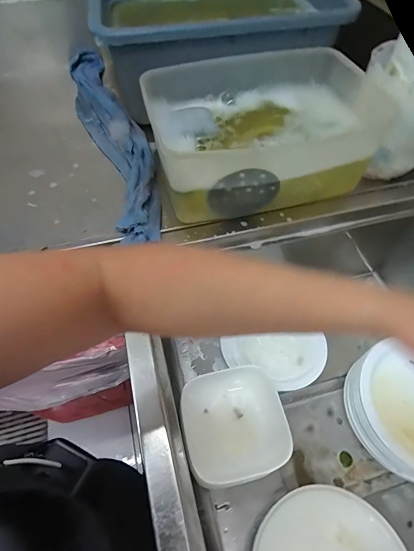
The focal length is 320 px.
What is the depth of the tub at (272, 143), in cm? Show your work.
Edge pixels: (157, 150), (399, 106)
Real span ≈ 43.6 cm
Span in pixels = √((399 - 157)² + (150 - 106)²) = 246 px
Distance from the camera = focal length · real span / span in pixels = 320 · 43.6 / 246 = 56.7 cm
